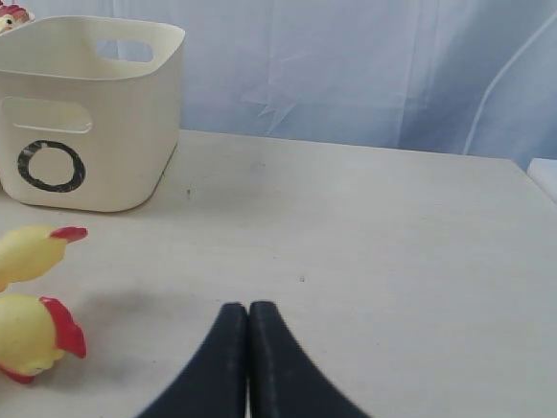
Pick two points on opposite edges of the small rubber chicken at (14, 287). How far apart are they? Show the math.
True size ≈ 10.0 cm
Endpoints: (14, 379), (15, 229)
Size in pixels = √((15 − 14)² + (379 − 229)²) = 150 px
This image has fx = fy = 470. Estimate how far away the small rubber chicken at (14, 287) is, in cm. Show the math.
Depth = focal length × true size / size in pixels = 470 × 10.0 / 150 = 31.3 cm
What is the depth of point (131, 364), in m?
0.336
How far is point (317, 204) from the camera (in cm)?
54.0
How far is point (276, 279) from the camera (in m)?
0.425
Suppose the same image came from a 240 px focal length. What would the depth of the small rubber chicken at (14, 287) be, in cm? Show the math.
Depth = focal length × true size / size in pixels = 240 × 10.0 / 150 = 16.0 cm
